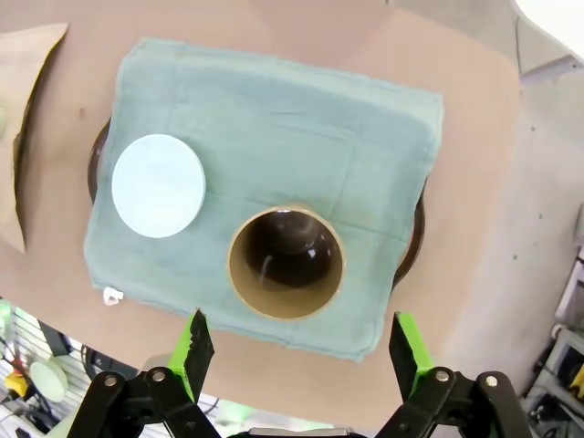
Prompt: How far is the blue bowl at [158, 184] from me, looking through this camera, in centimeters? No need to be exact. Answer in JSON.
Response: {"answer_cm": 34}

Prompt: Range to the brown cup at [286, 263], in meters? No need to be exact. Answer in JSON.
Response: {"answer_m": 0.36}

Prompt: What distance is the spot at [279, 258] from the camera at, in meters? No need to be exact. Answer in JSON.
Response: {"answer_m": 0.37}

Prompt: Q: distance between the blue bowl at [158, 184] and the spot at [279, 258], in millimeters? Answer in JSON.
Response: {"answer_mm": 158}

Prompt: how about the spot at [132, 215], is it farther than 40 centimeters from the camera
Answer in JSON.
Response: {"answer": false}

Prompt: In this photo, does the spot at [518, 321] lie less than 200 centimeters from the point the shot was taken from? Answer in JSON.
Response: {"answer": true}

